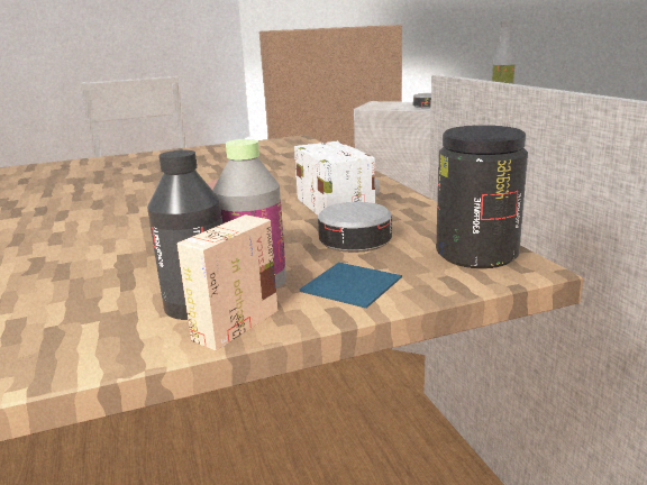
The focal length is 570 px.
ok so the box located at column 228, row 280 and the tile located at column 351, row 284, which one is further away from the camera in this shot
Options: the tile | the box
the tile
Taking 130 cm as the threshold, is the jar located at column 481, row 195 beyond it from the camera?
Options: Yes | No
No
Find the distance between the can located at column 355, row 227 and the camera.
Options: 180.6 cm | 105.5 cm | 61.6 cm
61.6 cm
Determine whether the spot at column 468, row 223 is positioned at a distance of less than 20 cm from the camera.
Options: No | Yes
No
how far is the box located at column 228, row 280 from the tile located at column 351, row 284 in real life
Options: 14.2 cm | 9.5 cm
14.2 cm
